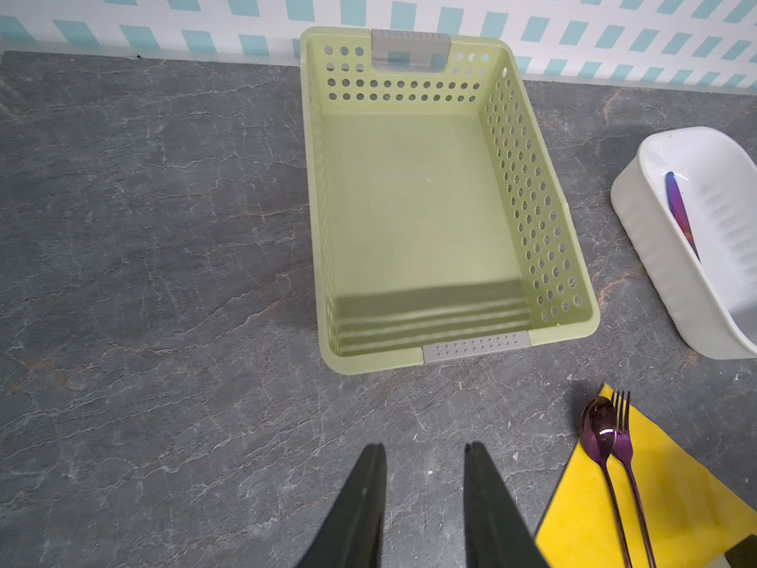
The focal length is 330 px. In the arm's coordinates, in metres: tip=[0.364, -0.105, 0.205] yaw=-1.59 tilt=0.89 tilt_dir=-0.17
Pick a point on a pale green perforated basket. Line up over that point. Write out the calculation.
Pale green perforated basket: pixel (425, 206)
Spot straight below the gripper: (377, 441)
Error right in the image ≈ 0.041 m
Error up in the image ≈ 0.214 m
Image right, in the arm's axes = (cos(yaw), sin(yaw)) = (cos(-1.59), sin(-1.59)) = (-0.019, -1.000)
Image up, in the arm's axes = (-sin(yaw), cos(yaw)) = (1.000, -0.019)
Move = error right * image right + error up * image up = 0.041 * (-0.019, -1.000) + 0.214 * (1.000, -0.019) = (0.213, -0.045) m
New position = tip + move = (0.364, -0.105) + (0.213, -0.045) = (0.577, -0.150) m
Length of the move = sqrt(0.213^2 + (-0.045)^2) = 0.218 m
Lined up before moving (within 0.02 m)? 0.218 >= 0.02, so no
